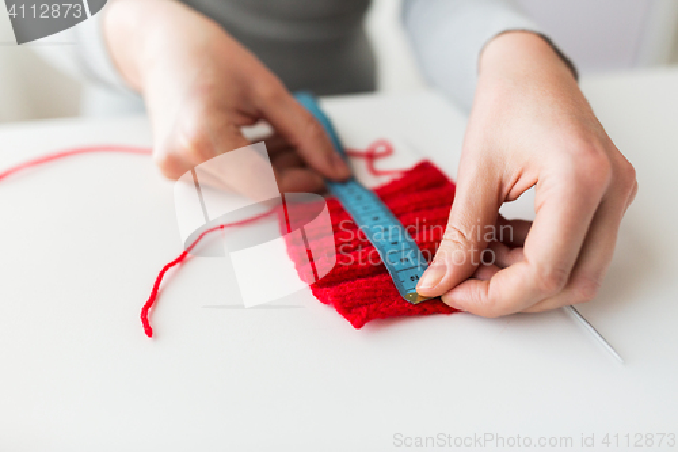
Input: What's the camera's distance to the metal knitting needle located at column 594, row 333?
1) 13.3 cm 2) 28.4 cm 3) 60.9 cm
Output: 2
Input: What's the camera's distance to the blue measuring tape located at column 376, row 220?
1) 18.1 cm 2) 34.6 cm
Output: 2
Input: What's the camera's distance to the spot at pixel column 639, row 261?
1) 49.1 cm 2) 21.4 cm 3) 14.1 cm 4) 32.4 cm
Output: 4
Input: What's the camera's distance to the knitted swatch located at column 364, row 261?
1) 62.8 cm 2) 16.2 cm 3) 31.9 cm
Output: 3
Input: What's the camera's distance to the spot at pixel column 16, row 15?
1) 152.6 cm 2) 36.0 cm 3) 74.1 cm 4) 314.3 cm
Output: 2
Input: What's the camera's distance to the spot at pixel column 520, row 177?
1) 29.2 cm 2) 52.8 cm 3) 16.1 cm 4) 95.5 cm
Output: 1
